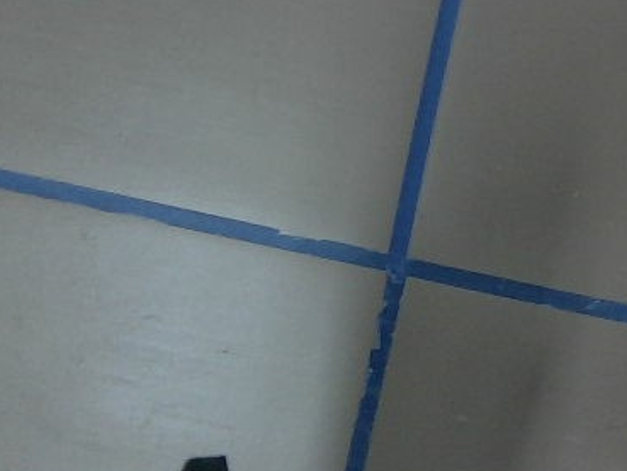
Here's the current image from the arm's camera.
Say how far the surface at (556, 68) is from the surface at (131, 414). Answer in millimeters. -> Around 287 millimetres, point to point.
How far from the camera would you say the surface at (328, 323) is? Answer in millimeters. -> The depth is 420 millimetres.
How far is the surface at (493, 288) from where the picture was taken? Answer in millimeters. -> Close to 410 millimetres.
Along the viewing direction, how far away is the surface at (369, 289)? Answer in millimeters. -> 415 millimetres, roughly.
How far from the camera would you say the surface at (556, 68) is? Answer in millimeters. -> I'd estimate 390 millimetres.
In this photo, does the surface at (374, 68) lie less than 560 millimetres from the point the shot was taken from? -> yes
